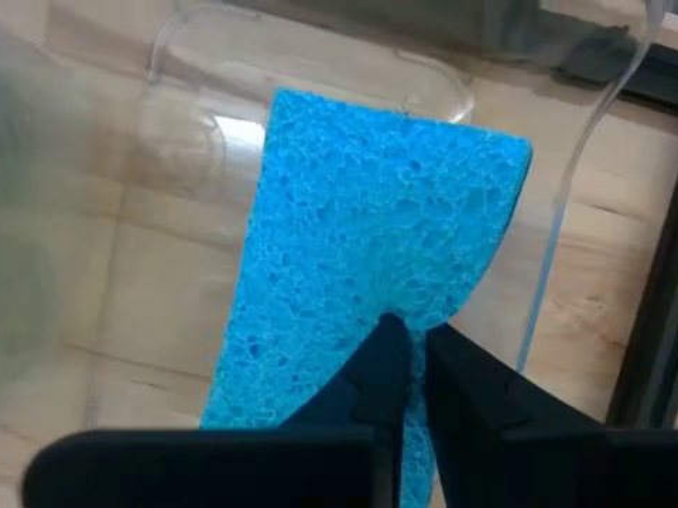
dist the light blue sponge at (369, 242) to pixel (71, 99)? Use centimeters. 18.4 centimeters
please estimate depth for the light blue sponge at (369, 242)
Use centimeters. 10.6 centimeters
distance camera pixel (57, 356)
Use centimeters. 22.9 centimeters
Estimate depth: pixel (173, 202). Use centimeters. 21.7 centimeters
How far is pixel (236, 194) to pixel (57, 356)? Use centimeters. 12.0 centimeters
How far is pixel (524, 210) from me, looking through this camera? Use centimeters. 21.5 centimeters
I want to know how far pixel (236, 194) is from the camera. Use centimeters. 21.5 centimeters
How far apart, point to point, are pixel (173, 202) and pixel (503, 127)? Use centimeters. 15.9 centimeters
